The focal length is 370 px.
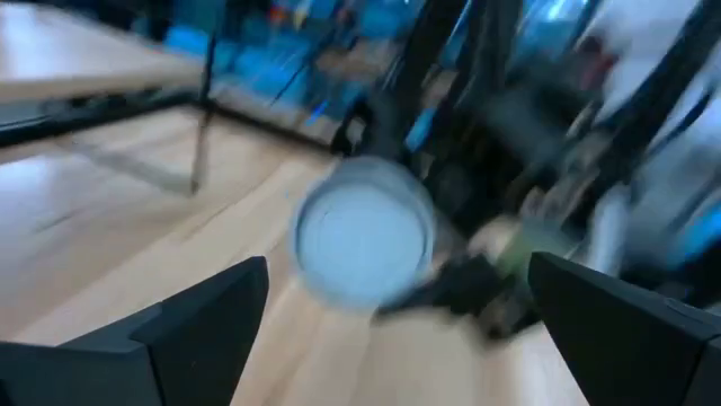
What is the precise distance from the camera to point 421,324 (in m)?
0.348

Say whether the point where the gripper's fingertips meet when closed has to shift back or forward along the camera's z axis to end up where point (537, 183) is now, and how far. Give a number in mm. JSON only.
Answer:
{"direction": "forward", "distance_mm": 98}

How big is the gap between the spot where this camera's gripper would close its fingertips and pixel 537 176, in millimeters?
136

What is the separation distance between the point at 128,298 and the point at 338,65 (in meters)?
1.921

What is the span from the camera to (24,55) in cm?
24.1

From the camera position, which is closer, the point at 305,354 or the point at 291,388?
the point at 291,388

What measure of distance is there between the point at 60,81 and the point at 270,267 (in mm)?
214

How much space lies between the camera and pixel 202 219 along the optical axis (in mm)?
392

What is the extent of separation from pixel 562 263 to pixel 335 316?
257 millimetres

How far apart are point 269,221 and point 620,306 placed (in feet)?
1.268

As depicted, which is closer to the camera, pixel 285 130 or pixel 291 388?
pixel 291 388

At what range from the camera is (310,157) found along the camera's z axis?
629 millimetres

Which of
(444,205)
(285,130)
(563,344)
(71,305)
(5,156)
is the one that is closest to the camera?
(563,344)

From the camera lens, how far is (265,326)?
29.3cm

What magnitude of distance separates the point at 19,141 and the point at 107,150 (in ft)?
0.272

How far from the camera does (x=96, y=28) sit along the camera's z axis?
0.359m

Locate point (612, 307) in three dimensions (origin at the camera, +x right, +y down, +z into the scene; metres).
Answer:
(0.052, 0.021, 0.075)

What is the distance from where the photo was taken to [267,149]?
1.985ft

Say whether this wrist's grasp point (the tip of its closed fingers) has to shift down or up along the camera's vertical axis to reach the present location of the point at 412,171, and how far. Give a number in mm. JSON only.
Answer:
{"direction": "up", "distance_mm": 41}

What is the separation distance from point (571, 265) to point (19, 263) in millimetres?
369

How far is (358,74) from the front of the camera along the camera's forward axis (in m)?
1.939

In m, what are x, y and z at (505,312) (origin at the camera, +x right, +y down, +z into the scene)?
(0.081, 0.060, 0.207)

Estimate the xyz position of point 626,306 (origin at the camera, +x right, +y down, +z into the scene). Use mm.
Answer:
(52, 20, 71)

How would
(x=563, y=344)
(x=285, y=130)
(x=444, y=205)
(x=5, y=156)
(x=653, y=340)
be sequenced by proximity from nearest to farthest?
(x=653, y=340), (x=563, y=344), (x=444, y=205), (x=5, y=156), (x=285, y=130)

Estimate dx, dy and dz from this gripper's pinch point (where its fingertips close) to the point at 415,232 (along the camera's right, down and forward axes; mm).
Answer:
(11, -8, 41)

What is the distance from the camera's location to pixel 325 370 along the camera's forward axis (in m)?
0.274
